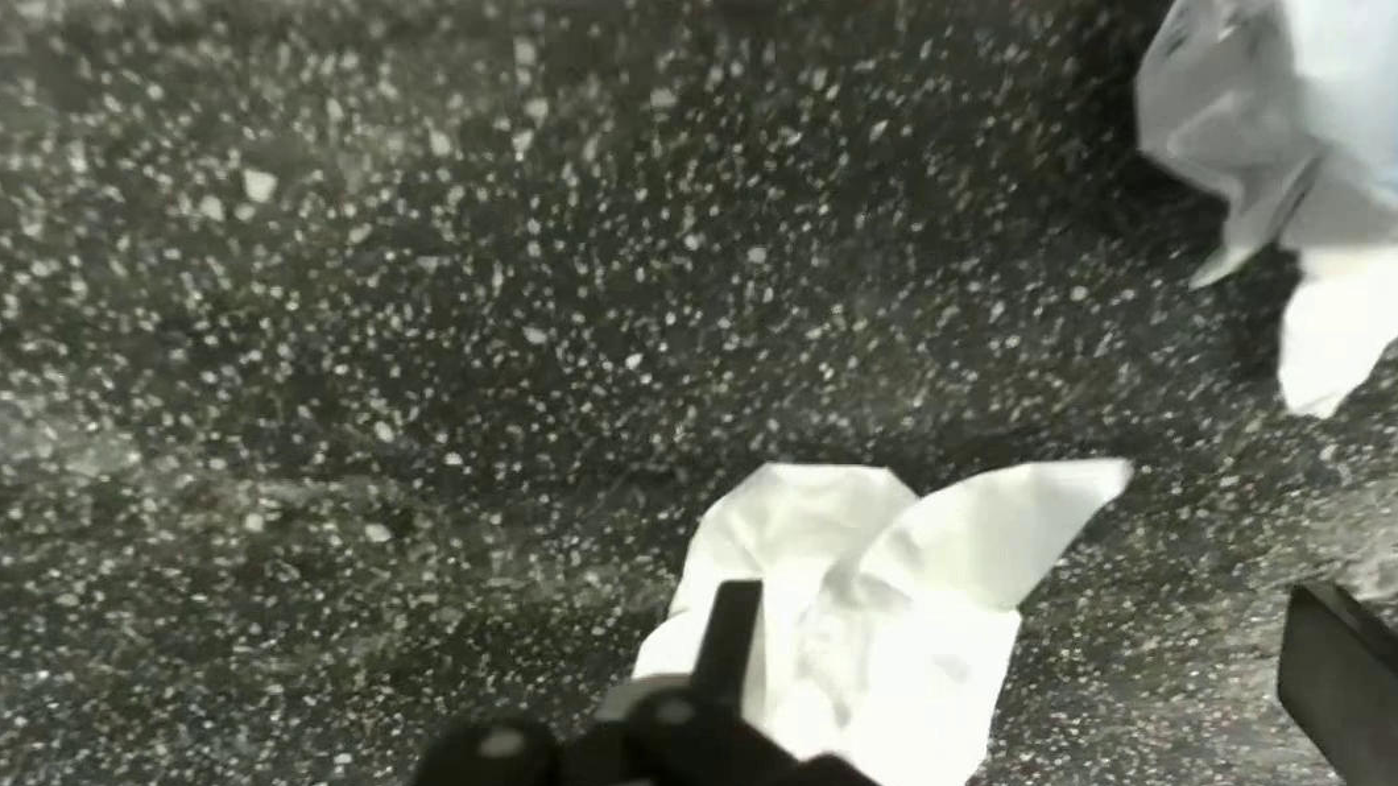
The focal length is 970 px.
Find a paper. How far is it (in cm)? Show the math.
Pixel: (901, 571)
Opposite edges: (727, 495), (1015, 635)
Apparent size = √((1015 − 727)² + (635 − 495)²) = 320 px
True size ≈ 7.9 cm
Distance = focal length × true size / apparent size = 970 × 7.9 / 320 = 23.9 cm
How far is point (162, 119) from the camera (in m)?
0.16
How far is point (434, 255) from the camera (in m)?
0.18
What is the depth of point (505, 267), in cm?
18.5
